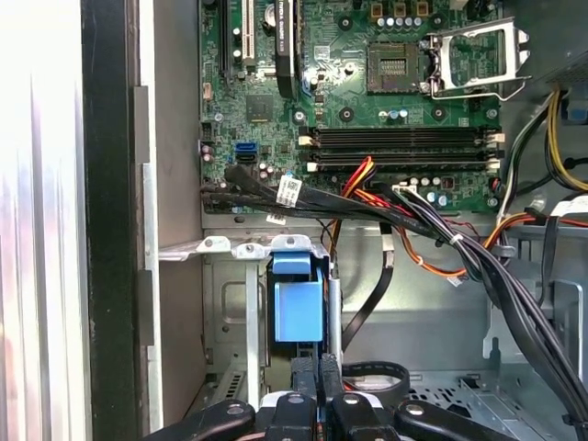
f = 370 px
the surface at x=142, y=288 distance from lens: 15.0 cm
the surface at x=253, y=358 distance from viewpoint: 16.5 cm
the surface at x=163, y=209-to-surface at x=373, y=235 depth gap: 9.6 cm
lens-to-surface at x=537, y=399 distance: 25.7 cm
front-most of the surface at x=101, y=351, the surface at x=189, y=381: The surface at x=101, y=351
